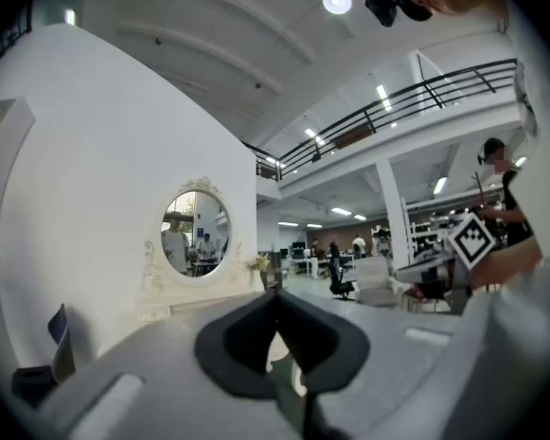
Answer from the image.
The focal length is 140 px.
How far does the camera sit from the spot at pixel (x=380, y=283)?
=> 1.86 m
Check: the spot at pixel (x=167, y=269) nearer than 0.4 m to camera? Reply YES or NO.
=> NO
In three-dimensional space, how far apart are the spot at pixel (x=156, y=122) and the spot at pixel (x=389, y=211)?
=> 3.21 m
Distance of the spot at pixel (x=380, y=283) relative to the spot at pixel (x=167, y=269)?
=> 2.69 m
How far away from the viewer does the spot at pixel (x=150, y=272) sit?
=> 0.70 m
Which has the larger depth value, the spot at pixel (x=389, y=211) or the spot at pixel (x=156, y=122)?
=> The spot at pixel (x=389, y=211)
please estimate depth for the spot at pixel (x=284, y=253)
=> 5.47 m
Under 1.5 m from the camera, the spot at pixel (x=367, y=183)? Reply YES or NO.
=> NO
